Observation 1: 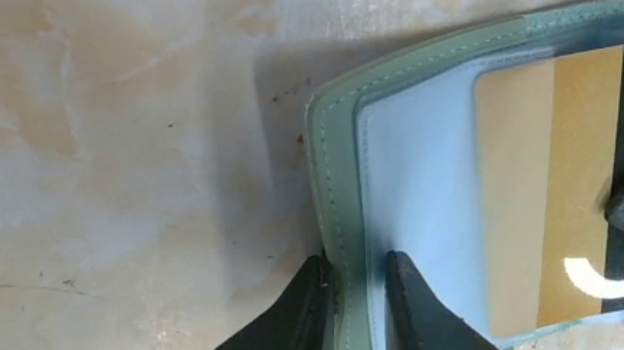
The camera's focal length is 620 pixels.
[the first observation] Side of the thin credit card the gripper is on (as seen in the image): left
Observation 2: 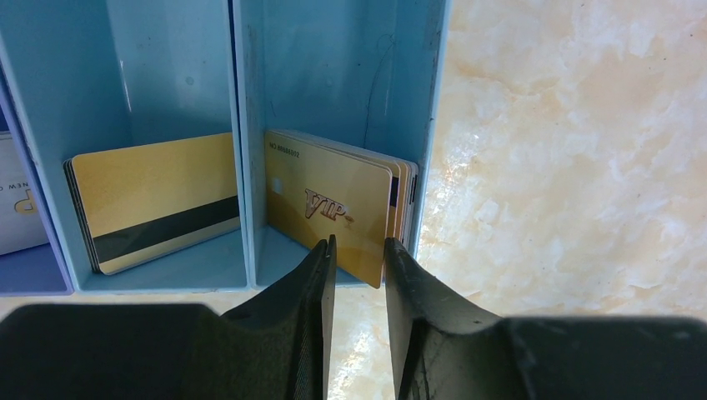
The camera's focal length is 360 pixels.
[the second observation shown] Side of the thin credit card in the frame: left.
